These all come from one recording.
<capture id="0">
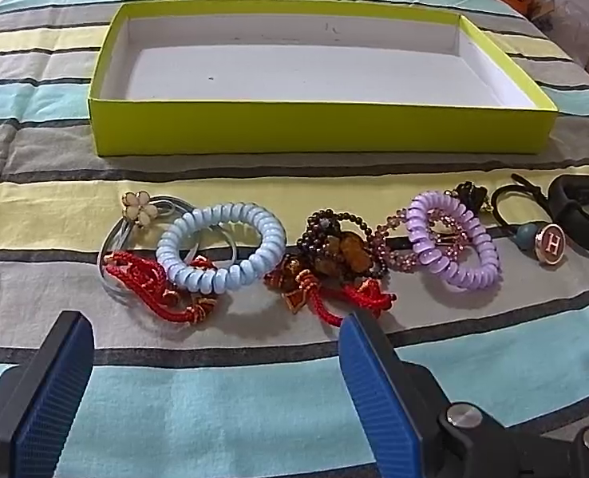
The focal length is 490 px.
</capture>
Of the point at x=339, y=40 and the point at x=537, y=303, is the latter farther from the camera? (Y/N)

N

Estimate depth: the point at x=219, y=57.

12.9 inches

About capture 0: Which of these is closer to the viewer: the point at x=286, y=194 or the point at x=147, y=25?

The point at x=286, y=194

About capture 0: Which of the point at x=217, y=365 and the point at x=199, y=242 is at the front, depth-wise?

The point at x=217, y=365

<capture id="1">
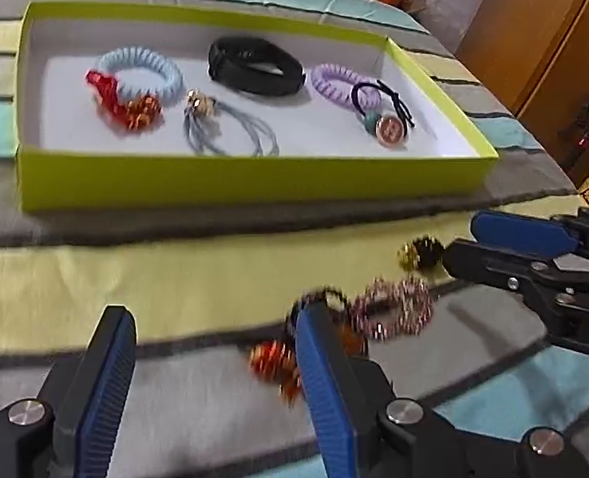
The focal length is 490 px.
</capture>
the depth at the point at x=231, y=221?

8.9 inches

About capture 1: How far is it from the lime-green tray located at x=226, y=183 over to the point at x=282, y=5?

11.6 inches

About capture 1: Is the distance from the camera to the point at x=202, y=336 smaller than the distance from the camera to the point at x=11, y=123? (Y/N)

Y

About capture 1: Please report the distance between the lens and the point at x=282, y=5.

17.0 inches

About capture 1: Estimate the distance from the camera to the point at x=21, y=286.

6.4 inches

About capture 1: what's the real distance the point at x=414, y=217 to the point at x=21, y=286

8.3 inches

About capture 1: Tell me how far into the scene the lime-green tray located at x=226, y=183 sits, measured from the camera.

8.5 inches

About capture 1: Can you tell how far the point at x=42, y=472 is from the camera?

2.6 inches

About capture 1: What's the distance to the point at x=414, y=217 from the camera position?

11.1 inches

